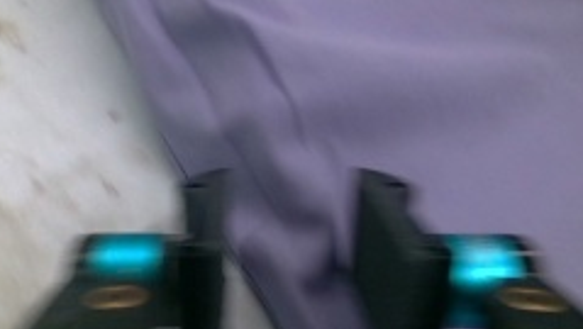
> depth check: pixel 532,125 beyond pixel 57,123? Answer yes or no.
Yes.
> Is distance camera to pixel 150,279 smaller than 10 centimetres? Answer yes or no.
Yes.
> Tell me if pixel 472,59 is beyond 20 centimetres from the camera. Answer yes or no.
No.
